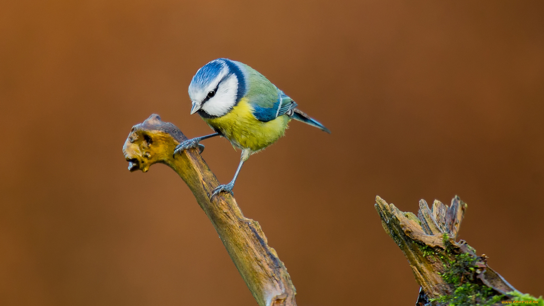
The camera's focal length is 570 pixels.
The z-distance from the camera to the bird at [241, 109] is 38.0 cm.
